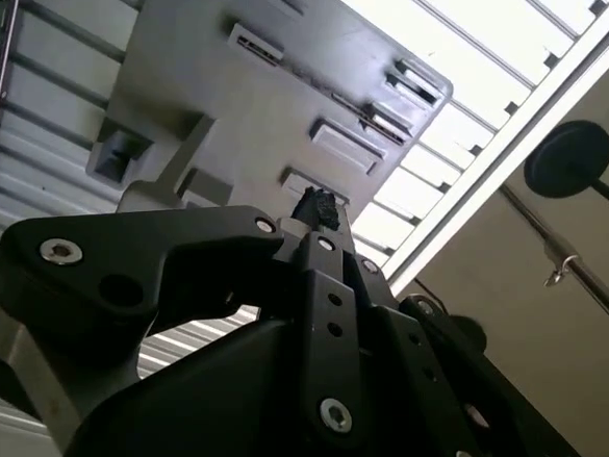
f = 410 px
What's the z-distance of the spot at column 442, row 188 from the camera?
about 35.7 cm
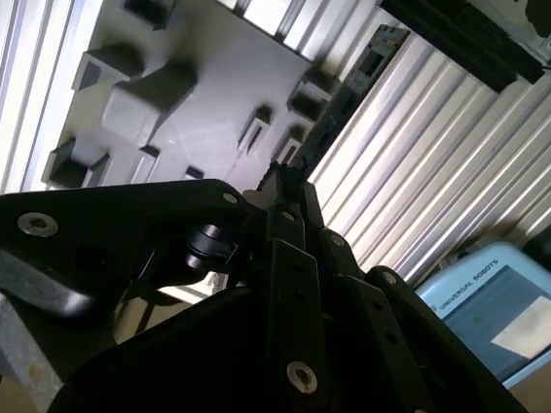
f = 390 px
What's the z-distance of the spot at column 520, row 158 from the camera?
about 37.9 cm
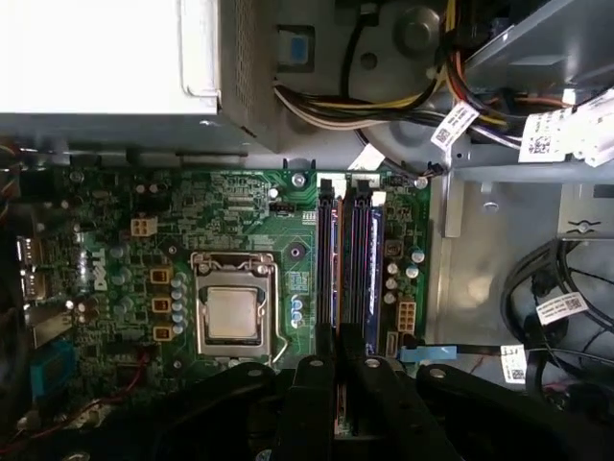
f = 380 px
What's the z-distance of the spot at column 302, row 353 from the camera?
about 24.2 cm
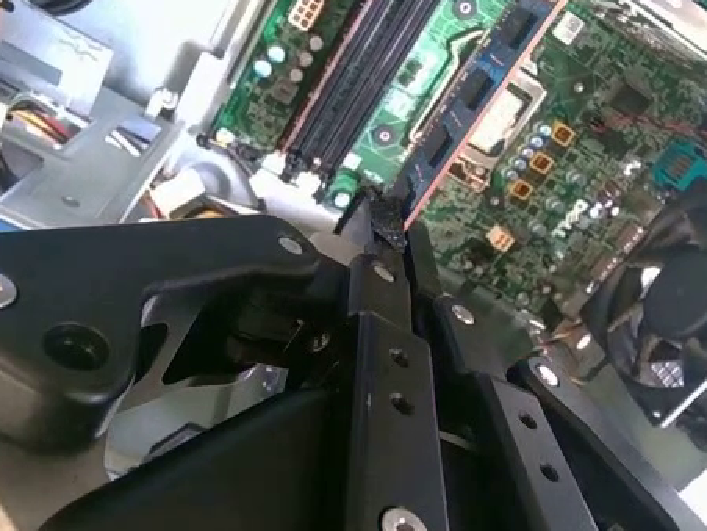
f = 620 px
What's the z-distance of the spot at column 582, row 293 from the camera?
about 36.6 cm
